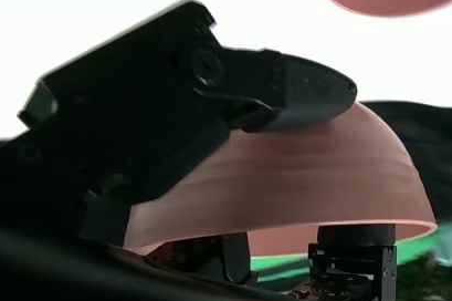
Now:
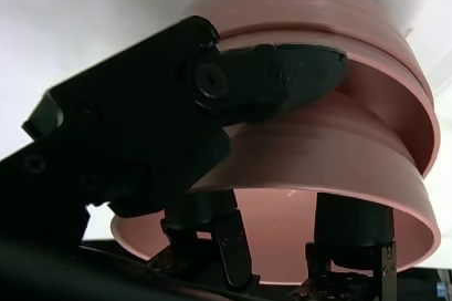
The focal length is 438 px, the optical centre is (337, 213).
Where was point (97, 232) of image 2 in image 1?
hidden
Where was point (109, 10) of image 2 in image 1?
out of view
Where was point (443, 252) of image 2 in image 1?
out of view
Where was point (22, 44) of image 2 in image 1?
out of view
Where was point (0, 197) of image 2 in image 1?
on the gripper
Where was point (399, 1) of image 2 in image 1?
out of view
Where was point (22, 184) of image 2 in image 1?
on the gripper
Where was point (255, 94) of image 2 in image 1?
on the gripper
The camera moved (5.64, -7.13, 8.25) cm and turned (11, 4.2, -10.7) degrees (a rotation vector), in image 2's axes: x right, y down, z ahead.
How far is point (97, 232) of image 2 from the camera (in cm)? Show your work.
Match in image 1: hidden, so can't triangulate
Depth ~ 42.5 cm
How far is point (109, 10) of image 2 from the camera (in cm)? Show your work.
Match in image 1: out of view, so can't triangulate
Depth ~ 19.1 cm
